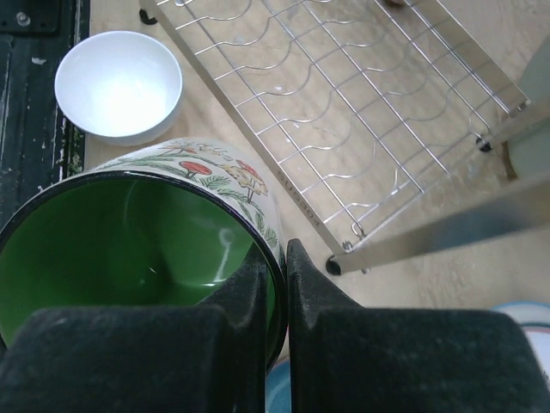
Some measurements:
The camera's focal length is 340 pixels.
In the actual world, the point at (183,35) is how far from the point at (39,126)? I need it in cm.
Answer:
Roughly 20.1 cm.
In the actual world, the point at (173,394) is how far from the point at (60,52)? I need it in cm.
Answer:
Roughly 48.0 cm.
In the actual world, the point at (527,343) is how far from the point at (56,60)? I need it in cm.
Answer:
Roughly 49.4 cm.
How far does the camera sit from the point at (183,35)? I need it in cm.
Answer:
About 42.6 cm.
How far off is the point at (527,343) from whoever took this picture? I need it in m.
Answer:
About 0.033 m.
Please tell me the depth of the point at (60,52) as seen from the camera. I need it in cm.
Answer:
Its depth is about 39.1 cm.
